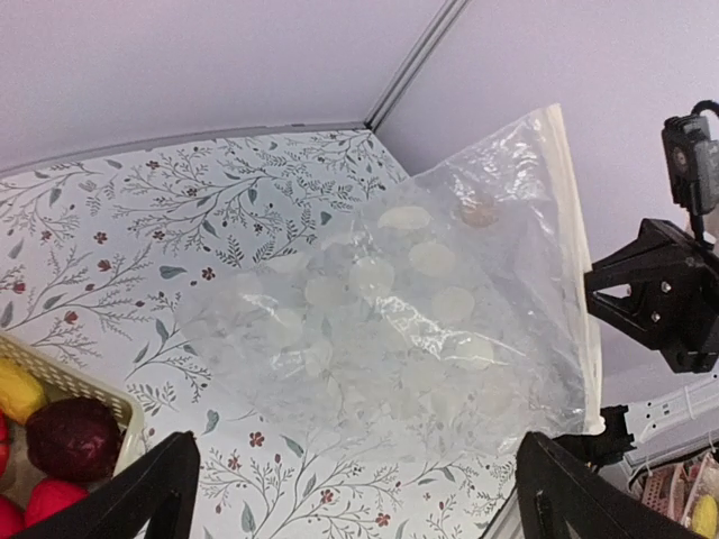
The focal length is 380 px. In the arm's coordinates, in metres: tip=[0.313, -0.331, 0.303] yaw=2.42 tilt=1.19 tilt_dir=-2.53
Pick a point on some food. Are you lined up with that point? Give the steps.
Food: pixel (73, 435)
Going straight down, the gripper lands at: (202, 495)
Gap right in the picture ~ -0.117 m
Gap up in the picture ~ 0.017 m
Picture right, in the arm's axes = (cos(yaw), sin(yaw)) = (cos(2.42), sin(2.42)) = (-0.751, 0.661)
Picture up, in the arm's axes = (-sin(yaw), cos(yaw)) = (-0.661, -0.751)
Move = gap right * picture right + gap up * picture up = -0.117 * (-0.751, 0.661) + 0.017 * (-0.661, -0.751) = (0.077, -0.090) m
Goal = tip + move = (0.313, -0.331) + (0.077, -0.090) = (0.390, -0.421) m
Length of the move = sqrt(0.077**2 + (-0.090)**2) = 0.118 m
Lined up (within 0.02 m)? 0.118 >= 0.02, so no
